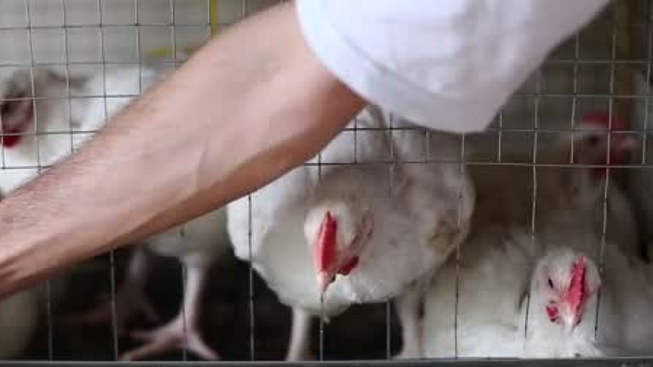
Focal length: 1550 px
(1) The surface at (134, 176) and the white chicken at (55, 147): which of them is farther from the lens?
A. the surface at (134, 176)
B. the white chicken at (55, 147)
Solution: B.
(2) does the surface at (474, 28) sit closer to the lens than the surface at (554, 334) does
A. No
B. Yes
Solution: B.
(3) What's the straight distance from the white chicken at (55, 147) over to the surface at (134, 176)?
A. 9.1 cm
B. 27.6 cm
C. 15.9 cm
D. 48.0 cm
Solution: D.
(4) Tell me the distance from the viewpoint to the surface at (509, 242).
A. 212.6 cm
B. 119.8 cm
Solution: B.
